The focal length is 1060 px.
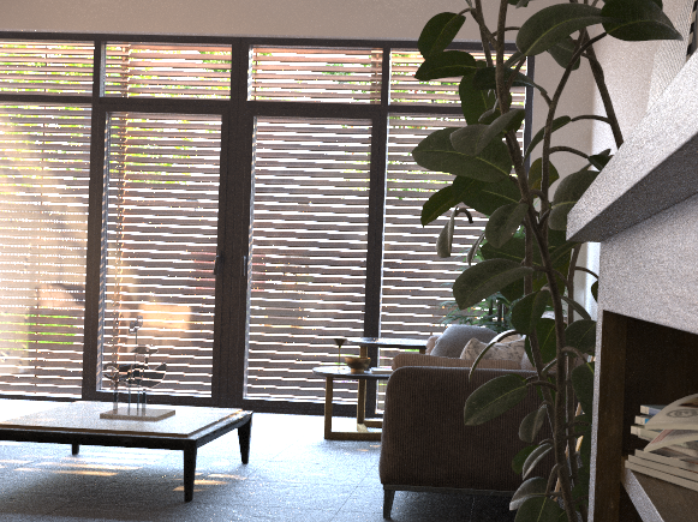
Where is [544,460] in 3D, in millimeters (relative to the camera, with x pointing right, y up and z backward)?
(856, -872, -4578)

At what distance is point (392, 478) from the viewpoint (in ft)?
15.4

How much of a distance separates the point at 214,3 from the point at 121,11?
0.73 meters

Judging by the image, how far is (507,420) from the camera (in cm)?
460

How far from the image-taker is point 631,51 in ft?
17.2

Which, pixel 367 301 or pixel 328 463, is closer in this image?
pixel 328 463

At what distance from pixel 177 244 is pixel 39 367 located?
1.50 meters

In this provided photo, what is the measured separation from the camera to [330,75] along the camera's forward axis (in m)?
8.37

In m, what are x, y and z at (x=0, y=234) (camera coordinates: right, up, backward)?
(-2.78, 0.21, -8.76)

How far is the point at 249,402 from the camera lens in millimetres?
8336

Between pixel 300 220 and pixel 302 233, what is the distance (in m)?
0.10

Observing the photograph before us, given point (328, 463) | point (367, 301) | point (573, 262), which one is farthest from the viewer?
point (367, 301)

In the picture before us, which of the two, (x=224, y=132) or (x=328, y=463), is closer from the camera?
(x=328, y=463)

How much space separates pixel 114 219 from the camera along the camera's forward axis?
339 inches

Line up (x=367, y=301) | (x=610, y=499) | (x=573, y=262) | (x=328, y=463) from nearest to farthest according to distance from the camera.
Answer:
(x=610, y=499) < (x=573, y=262) < (x=328, y=463) < (x=367, y=301)

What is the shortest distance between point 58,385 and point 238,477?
3511 millimetres

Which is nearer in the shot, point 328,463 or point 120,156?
point 328,463

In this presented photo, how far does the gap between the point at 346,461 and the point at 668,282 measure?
5504mm

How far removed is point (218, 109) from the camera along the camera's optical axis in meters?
8.43

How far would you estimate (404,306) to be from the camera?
27.1 ft

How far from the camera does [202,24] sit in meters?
8.36

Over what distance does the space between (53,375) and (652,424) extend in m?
8.05

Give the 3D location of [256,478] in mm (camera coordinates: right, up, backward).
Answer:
(-483, -1141, -5587)
